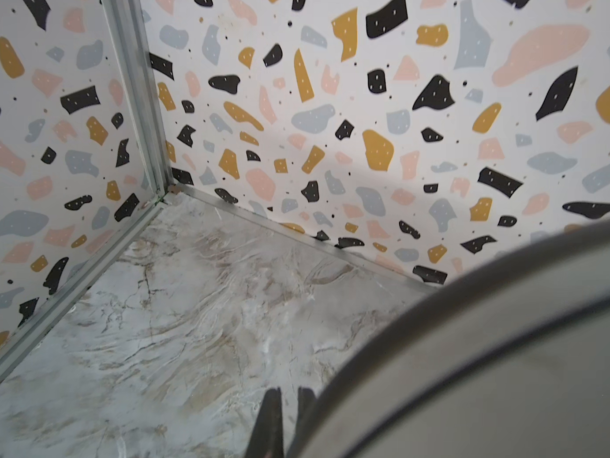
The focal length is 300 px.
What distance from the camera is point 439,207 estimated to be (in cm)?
44.8

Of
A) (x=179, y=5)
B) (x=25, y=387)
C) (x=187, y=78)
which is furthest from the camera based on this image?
(x=187, y=78)

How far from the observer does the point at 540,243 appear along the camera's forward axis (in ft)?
0.190

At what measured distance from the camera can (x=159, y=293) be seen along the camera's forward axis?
0.420 m

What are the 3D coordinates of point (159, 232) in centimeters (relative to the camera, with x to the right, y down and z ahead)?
(-24.4, 0.7, 48.7)

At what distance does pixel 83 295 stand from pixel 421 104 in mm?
503

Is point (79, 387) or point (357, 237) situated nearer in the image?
point (79, 387)

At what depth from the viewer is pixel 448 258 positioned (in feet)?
1.647

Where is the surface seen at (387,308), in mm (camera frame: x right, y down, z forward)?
(132, 120, 478)

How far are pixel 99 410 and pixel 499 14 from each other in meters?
0.566

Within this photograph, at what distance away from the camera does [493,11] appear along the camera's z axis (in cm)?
29.8

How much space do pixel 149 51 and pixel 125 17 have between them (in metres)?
0.050

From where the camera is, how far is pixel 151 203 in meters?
0.558

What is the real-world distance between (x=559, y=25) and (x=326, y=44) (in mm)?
222

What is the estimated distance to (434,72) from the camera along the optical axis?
0.343m

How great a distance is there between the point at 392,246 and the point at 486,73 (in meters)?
0.271

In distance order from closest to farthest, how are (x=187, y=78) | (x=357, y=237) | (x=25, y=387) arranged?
1. (x=25, y=387)
2. (x=187, y=78)
3. (x=357, y=237)

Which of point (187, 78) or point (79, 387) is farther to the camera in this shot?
point (187, 78)

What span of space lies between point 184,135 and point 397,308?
449 mm

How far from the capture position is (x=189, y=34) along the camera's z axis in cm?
39.6

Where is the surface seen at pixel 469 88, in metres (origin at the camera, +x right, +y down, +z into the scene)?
(0.182, -0.145, 0.343)

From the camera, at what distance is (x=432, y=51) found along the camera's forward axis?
331 millimetres

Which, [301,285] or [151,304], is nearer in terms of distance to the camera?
[151,304]
